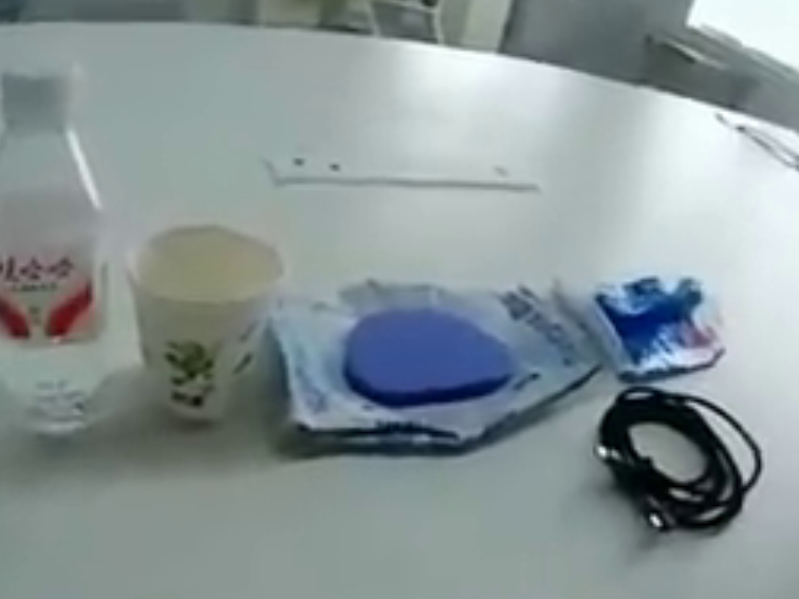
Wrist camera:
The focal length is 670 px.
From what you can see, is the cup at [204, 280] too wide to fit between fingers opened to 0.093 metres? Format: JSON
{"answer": false}
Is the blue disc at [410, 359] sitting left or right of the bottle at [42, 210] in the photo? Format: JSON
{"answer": "right"}
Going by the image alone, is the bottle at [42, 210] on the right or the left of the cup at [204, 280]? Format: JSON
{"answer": "left"}
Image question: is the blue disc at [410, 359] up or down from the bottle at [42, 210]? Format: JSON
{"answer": "down"}
